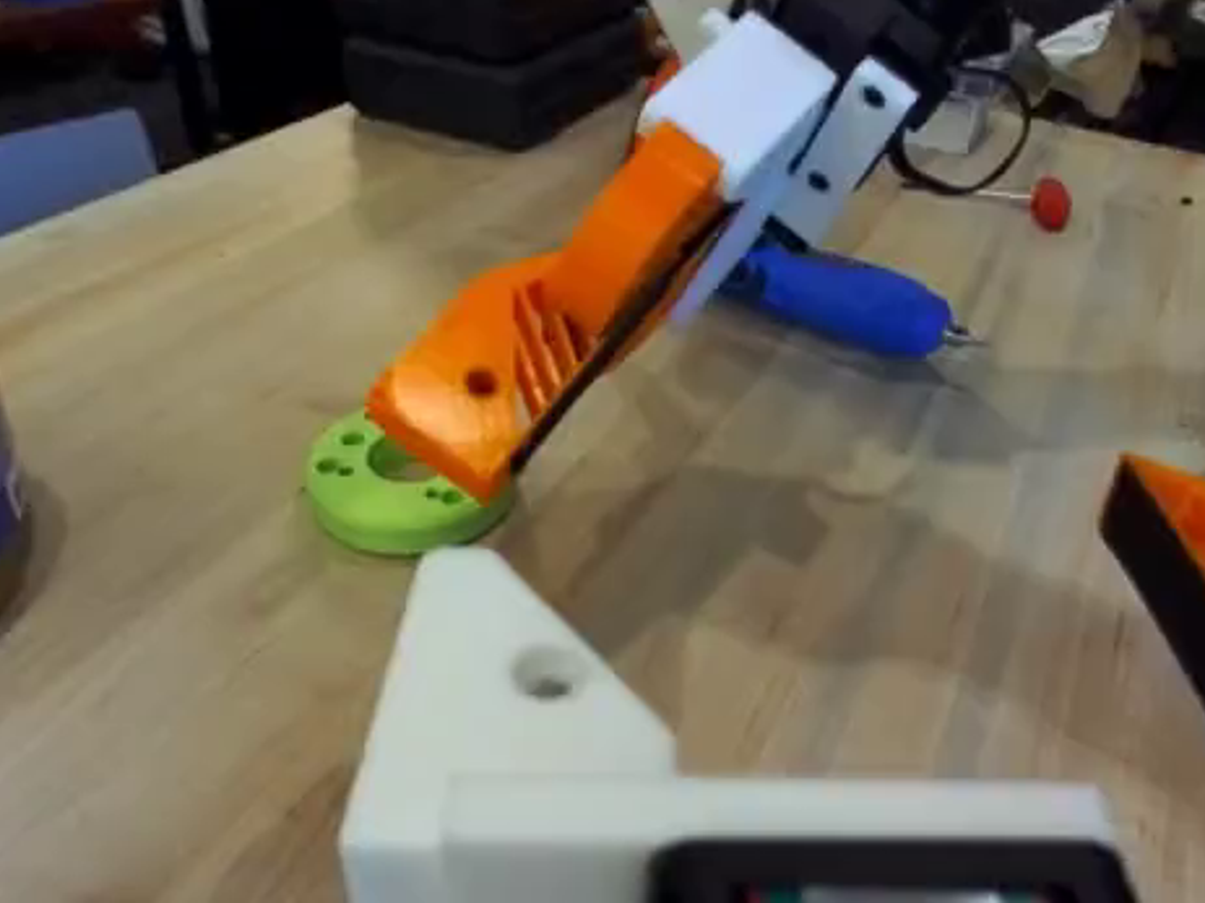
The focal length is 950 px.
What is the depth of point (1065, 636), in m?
0.381
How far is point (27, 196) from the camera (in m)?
1.329
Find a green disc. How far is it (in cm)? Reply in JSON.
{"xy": [391, 508], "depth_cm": 38.3}
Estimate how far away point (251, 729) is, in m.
0.321
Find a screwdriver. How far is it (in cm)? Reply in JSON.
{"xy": [860, 303], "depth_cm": 51.8}
